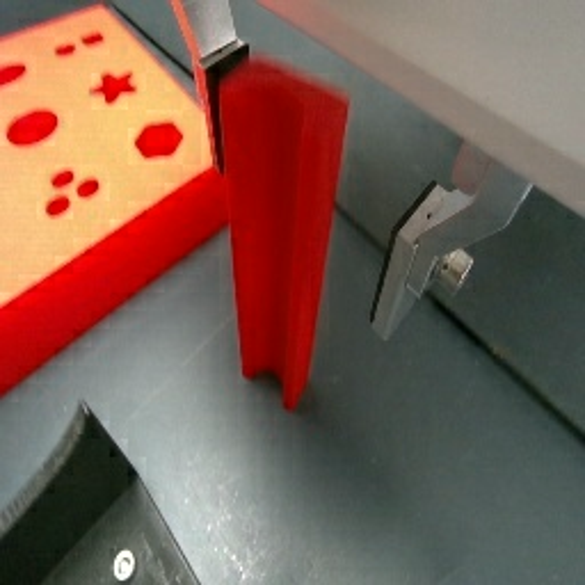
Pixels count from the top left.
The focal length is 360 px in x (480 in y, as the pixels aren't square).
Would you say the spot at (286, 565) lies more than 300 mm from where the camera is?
No
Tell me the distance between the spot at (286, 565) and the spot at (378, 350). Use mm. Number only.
117
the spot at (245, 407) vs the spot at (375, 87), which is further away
spot at (375, 87)
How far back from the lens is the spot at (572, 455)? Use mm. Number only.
219
